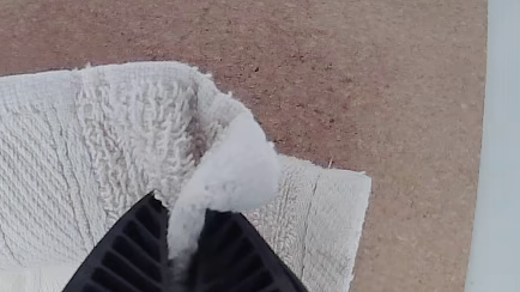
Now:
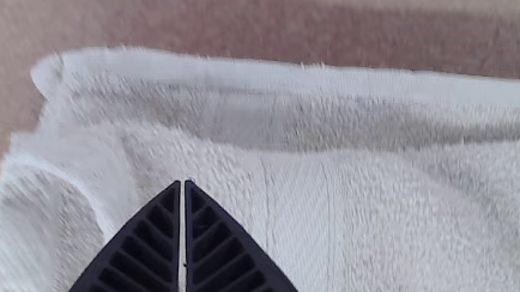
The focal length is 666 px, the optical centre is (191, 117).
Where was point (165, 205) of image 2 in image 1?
on the gripper
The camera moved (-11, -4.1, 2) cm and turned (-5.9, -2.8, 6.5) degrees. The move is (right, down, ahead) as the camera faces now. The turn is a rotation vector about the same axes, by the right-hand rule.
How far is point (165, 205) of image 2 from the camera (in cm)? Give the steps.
Match in image 1: it moves with the camera, so can't triangulate
Depth by eye ≈ 14.7 cm
